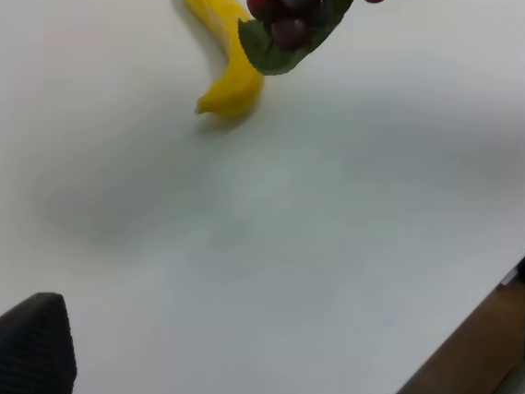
1. how far left right up down to get on the green leaf near (268, 59)
Use a full sentence.
To point right at the green leaf near (268, 59), I need to shift 0.9 centimetres to the left and 1.9 centimetres up.
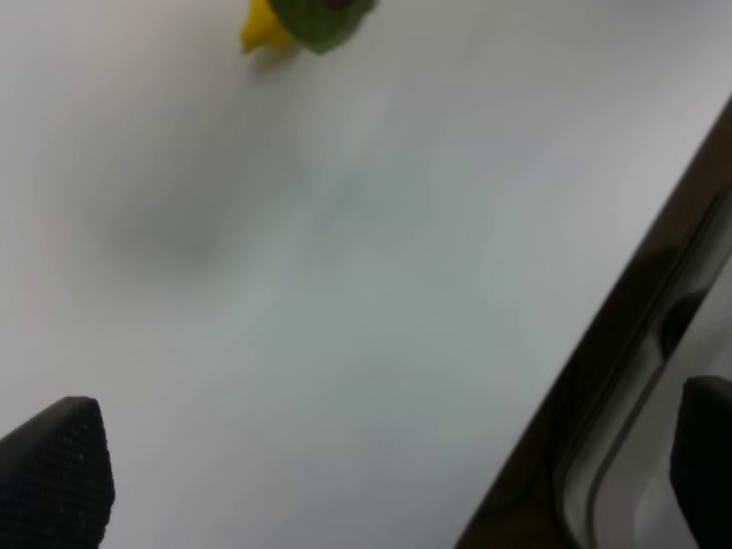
2. how far left right up down to get on the green leaf near (321, 28)
Use a full sentence.
To point right at the green leaf near (321, 28), I need to shift 1.9 centimetres to the left and 5.4 centimetres up.
